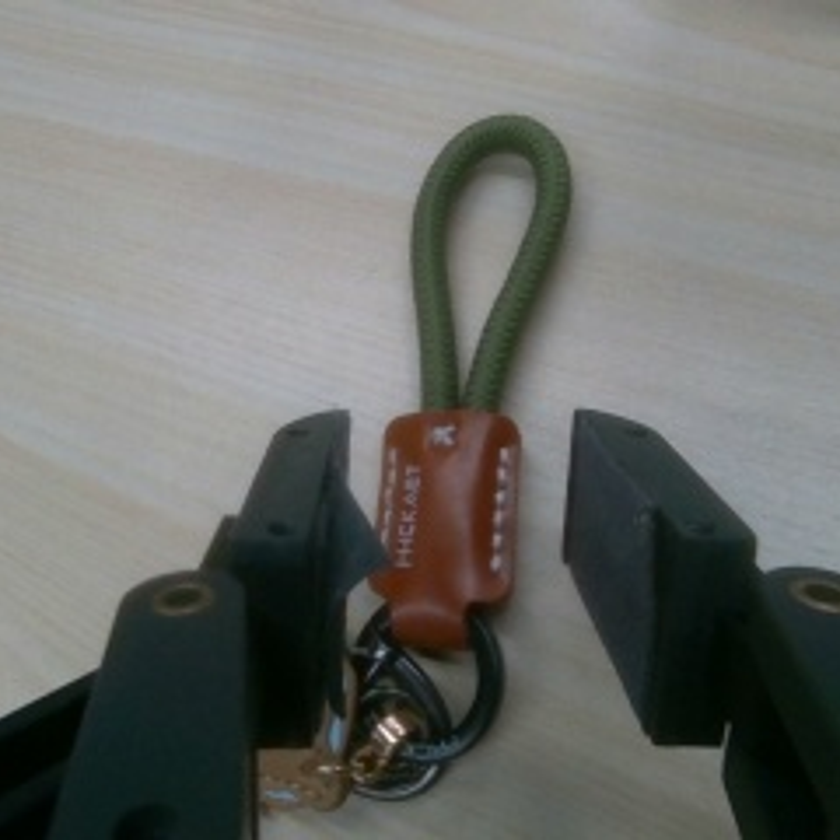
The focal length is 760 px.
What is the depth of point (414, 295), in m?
0.152
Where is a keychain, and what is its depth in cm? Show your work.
Position in the image: (449, 449)
Endpoints: (410, 795), (503, 115)
Span in the image = √((503 − 410)² + (795 − 115)²) = 686 px
Real span ≈ 12.9 cm
Depth = focal length × real span ÷ span in the image = 760 × 12.9 ÷ 686 = 14.3 cm
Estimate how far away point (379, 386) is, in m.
0.153
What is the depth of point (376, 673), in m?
0.128
